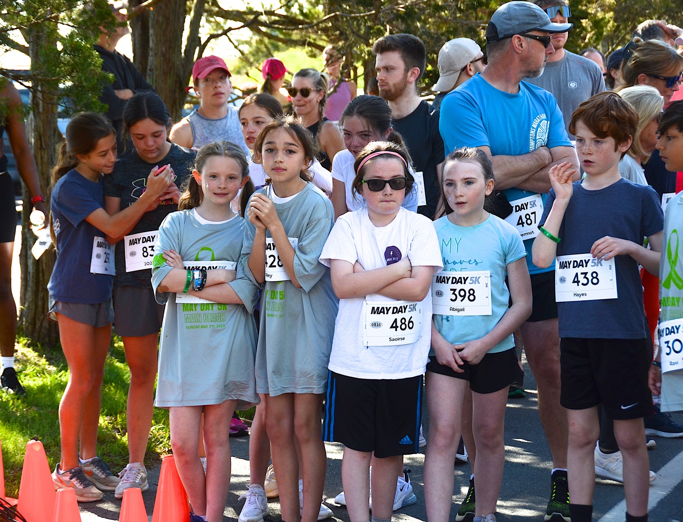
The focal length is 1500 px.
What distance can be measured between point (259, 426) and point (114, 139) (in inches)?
70.4

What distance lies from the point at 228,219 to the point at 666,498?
8.58 ft

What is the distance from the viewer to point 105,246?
8.13 meters

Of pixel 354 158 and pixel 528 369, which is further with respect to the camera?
pixel 528 369

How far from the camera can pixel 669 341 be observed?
569cm

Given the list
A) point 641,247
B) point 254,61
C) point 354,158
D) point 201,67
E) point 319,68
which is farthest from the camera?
point 319,68

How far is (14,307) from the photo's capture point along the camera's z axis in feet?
35.6

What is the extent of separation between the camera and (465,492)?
8031 mm

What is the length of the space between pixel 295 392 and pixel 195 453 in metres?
0.60

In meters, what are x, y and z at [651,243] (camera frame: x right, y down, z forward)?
(1.33, -0.08, 6.44)

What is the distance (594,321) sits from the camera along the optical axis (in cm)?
637

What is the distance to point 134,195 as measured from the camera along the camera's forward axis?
8094 millimetres

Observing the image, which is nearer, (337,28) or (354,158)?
(354,158)

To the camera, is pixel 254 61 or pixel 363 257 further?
pixel 254 61

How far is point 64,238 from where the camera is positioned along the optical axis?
8.12 metres

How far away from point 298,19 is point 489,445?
12370mm

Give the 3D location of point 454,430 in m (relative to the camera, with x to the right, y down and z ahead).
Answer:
(0.49, 0.73, 6.45)

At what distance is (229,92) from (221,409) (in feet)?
14.4

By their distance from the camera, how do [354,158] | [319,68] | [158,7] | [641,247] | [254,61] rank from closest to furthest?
[641,247], [354,158], [158,7], [254,61], [319,68]

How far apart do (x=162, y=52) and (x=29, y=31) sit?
29.1 ft

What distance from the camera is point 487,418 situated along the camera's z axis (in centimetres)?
668

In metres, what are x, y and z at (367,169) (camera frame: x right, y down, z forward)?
(0.11, -0.40, 6.55)

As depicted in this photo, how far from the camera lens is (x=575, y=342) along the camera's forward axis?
652 centimetres
